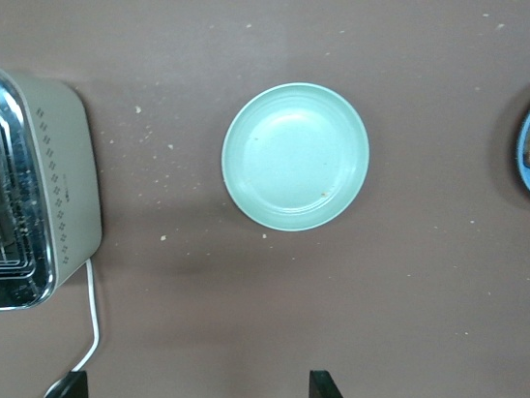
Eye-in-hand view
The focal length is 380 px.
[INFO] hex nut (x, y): not in the image
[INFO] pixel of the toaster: (x=57, y=174)
